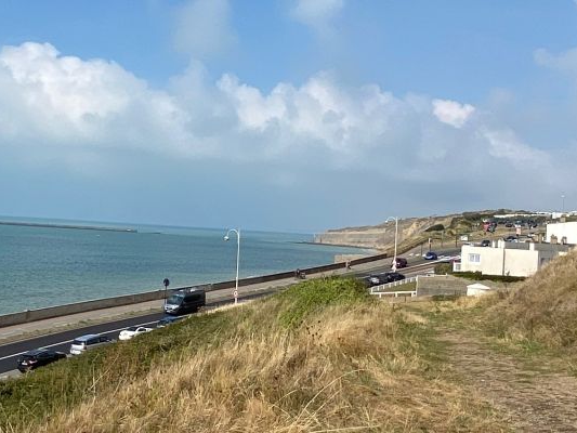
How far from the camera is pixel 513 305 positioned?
624 inches

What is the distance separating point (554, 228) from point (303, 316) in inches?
2521

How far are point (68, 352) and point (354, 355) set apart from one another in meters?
27.8

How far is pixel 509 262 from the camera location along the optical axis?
55807 millimetres

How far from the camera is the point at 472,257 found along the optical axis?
57.4 m

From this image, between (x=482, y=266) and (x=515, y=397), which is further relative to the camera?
(x=482, y=266)

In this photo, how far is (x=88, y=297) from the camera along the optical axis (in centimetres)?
7021

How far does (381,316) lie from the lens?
15.0 metres

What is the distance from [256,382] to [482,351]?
485 centimetres

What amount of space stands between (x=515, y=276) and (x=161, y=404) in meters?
48.8

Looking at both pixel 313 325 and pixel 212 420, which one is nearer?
pixel 212 420

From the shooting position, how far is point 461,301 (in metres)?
22.5

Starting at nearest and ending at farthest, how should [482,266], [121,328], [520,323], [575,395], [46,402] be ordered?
1. [575,395]
2. [46,402]
3. [520,323]
4. [121,328]
5. [482,266]

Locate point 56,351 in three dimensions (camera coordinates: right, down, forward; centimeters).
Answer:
(-949, 551, 3612)

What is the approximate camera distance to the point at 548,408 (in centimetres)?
720

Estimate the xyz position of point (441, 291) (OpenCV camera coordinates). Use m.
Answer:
(7.13, 3.51, 41.45)

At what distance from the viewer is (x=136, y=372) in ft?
42.7

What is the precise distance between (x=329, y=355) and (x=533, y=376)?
2.09 meters

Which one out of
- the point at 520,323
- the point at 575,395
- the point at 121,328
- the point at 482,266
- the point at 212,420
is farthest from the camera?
the point at 482,266

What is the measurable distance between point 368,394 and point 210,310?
43.2 meters

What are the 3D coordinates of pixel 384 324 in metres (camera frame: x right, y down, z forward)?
(1.48, 1.66, 13.65)

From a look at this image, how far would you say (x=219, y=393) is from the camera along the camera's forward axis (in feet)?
23.7

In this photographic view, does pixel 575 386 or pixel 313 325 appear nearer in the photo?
pixel 575 386
